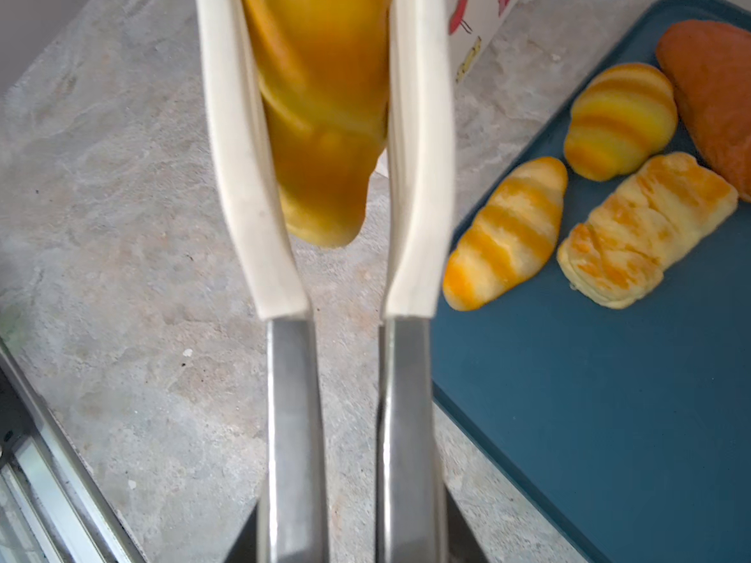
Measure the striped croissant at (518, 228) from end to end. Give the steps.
Real span ≈ 13.2 cm
Opposite edges: (457, 309), (565, 168)
Span in pixels = √((565 - 457)² + (309 - 168)²) = 178 px
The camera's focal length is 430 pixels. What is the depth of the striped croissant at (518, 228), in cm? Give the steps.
Distance from the camera = focal length × real span / span in pixels = 430 × 13.2 / 178 = 31.9 cm
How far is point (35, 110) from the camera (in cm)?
52.2
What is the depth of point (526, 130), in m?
0.373
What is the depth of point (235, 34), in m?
0.074
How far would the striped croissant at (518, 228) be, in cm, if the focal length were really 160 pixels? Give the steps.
Distance from the camera = focal length × real span / span in pixels = 160 × 13.2 / 178 = 11.9 cm
